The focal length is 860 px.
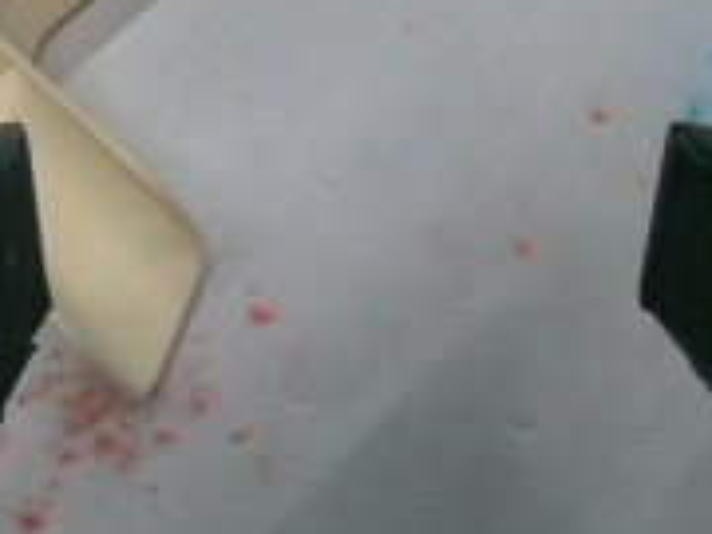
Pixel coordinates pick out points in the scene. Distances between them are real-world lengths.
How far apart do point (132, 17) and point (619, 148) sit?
0.11m

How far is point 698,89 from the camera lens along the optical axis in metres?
0.15

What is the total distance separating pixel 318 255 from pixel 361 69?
4.1 centimetres

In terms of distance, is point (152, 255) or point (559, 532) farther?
point (152, 255)

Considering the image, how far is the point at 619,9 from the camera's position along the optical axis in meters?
0.16

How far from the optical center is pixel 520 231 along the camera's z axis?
0.15 metres

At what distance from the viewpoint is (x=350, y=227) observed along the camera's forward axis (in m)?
0.15

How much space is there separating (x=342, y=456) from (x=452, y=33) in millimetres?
85

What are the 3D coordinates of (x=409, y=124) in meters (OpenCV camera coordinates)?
(0.010, -0.027, 0.161)

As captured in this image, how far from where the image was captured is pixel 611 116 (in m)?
0.15

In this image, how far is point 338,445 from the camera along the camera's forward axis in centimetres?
13.8

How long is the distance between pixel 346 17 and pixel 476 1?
2.6 cm

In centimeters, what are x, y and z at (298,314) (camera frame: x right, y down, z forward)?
(-1.0, 0.8, 14.9)

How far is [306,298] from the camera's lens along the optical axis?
0.15 m

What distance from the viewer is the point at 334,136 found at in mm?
163

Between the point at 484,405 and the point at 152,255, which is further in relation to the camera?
the point at 152,255

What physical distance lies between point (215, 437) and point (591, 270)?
6.7 cm

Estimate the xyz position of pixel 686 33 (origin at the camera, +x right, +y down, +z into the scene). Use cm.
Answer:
(6.0, -4.3, 15.9)

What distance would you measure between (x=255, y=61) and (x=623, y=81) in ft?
0.23

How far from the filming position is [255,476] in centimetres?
13.8
